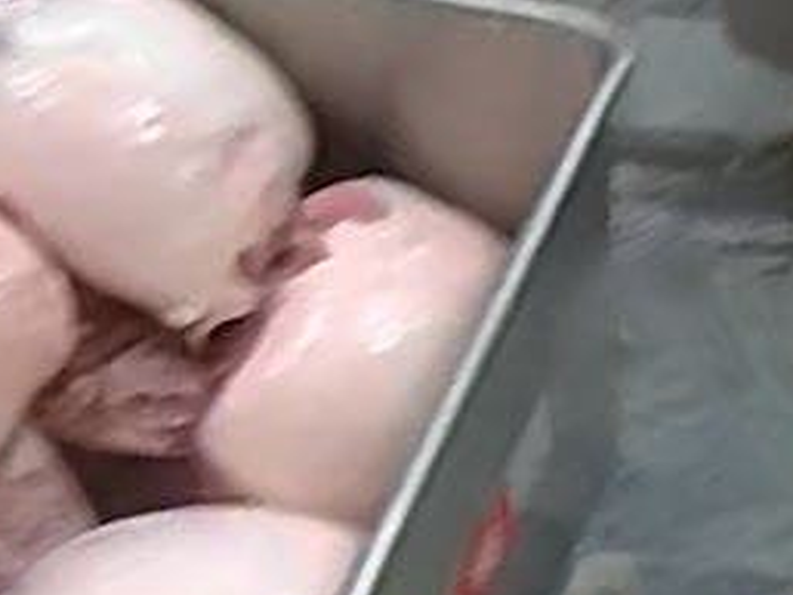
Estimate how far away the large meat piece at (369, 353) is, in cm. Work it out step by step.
Endpoints: (418, 190), (269, 509)
Actual size ~ 27.3 cm
Apparent size = sqrt((418 - 269)**2 + (509 - 190)**2) = 352 px
Focal length ~ 1750 px
Distance from the camera = focal length * actual size / apparent size = 1750 * 27.3 / 352 = 135.7 cm
